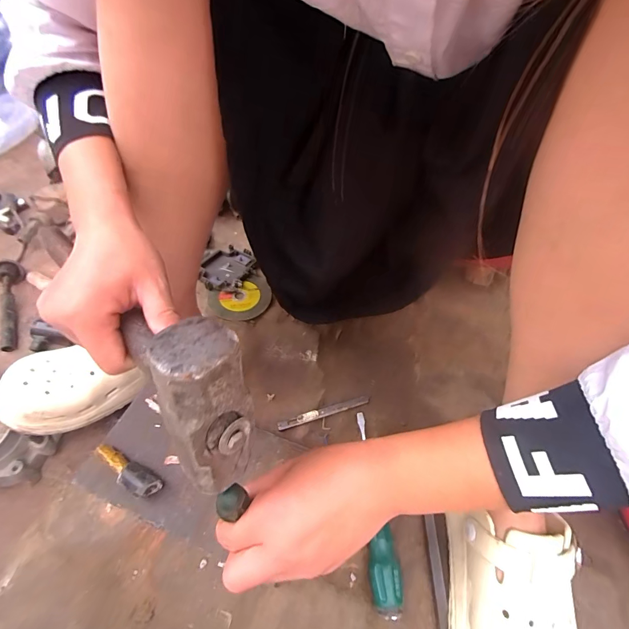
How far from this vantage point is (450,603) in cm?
32.4

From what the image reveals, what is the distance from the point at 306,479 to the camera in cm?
23.7

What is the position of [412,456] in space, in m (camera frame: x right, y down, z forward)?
(0.064, 0.093, 0.230)

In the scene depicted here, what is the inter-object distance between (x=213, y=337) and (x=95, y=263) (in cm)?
12.7

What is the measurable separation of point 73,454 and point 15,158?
0.825 m

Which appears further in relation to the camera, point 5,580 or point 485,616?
point 5,580

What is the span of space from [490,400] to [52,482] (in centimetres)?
54.3

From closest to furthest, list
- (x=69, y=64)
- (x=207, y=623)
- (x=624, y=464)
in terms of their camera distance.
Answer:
1. (x=624, y=464)
2. (x=69, y=64)
3. (x=207, y=623)

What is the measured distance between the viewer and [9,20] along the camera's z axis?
0.919ft

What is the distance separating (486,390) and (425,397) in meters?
0.084

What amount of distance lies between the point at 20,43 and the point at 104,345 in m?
0.252

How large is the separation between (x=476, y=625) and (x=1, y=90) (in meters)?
1.507

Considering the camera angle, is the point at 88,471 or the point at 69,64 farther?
the point at 88,471

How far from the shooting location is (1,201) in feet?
2.335

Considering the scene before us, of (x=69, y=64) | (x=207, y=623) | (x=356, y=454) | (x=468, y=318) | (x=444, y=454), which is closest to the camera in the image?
(x=444, y=454)

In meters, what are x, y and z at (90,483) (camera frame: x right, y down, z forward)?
(-0.220, 0.166, 0.345)

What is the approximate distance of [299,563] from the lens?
22.1 centimetres

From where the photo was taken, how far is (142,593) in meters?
0.343

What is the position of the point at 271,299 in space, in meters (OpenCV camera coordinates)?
(-0.071, -0.024, 0.589)

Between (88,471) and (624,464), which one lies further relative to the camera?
(88,471)

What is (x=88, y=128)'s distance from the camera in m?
0.275

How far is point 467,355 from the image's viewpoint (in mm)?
521

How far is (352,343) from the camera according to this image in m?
0.540
